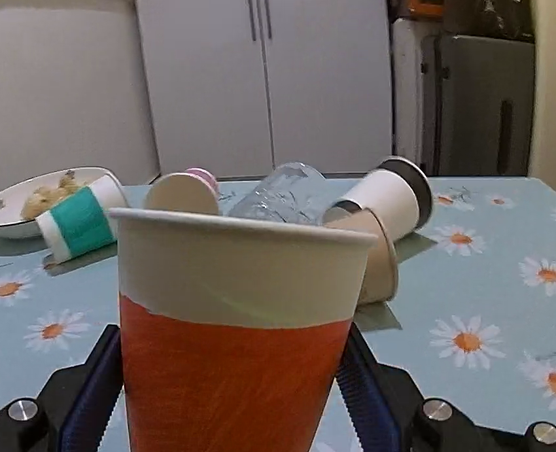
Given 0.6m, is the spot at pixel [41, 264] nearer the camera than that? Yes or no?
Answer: Yes.
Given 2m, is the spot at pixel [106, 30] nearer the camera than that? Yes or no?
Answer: Yes.
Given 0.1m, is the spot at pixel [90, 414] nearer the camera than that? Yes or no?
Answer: Yes.
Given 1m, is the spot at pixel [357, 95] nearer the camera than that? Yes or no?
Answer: No.
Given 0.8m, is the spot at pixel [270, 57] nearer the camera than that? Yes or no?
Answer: No.
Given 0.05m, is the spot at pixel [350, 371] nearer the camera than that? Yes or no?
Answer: No.
